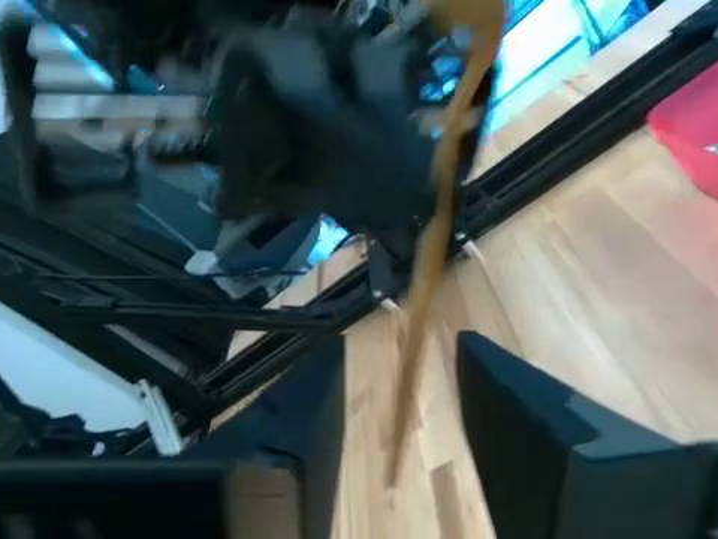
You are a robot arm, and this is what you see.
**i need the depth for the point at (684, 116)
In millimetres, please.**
343 mm

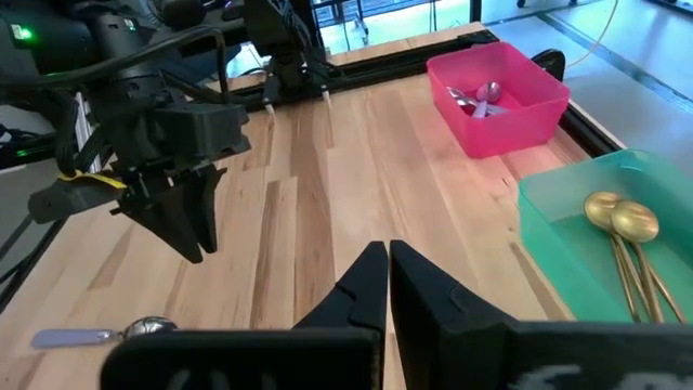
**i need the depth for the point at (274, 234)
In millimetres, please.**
424 mm

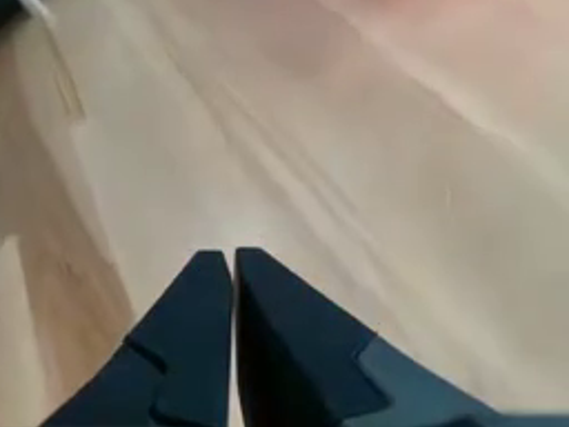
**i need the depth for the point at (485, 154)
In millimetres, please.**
239 mm

